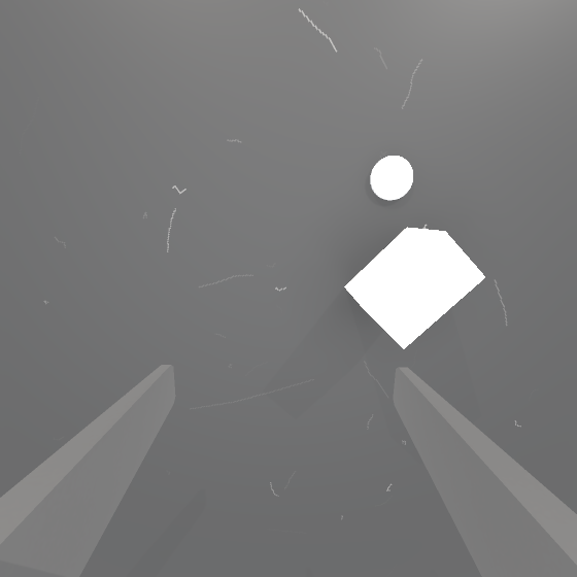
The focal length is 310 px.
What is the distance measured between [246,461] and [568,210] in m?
0.21

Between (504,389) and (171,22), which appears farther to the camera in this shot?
(504,389)

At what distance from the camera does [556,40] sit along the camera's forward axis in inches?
5.28

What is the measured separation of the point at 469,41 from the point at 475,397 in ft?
0.56

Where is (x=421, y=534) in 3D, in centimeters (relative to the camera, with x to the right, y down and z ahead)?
(8.2, 15.2, 19.4)

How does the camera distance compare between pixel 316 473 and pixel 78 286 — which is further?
pixel 316 473

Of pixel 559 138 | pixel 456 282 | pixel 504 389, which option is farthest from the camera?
pixel 504 389

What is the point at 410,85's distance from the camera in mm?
137

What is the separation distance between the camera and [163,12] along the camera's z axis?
5.08 inches

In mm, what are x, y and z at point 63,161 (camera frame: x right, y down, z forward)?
(-101, -57, 141)

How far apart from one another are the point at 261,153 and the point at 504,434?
20.1cm

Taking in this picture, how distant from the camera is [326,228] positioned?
150 millimetres

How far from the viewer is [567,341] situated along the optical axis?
166 millimetres

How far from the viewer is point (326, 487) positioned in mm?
185

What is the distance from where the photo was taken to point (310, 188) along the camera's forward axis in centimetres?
14.6

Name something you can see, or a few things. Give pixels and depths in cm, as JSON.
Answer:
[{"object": "coin", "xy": [392, 177], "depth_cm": 14.4}, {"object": "block", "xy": [414, 282], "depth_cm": 11.9}]

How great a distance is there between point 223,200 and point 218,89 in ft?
0.15

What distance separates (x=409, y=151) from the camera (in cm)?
14.3
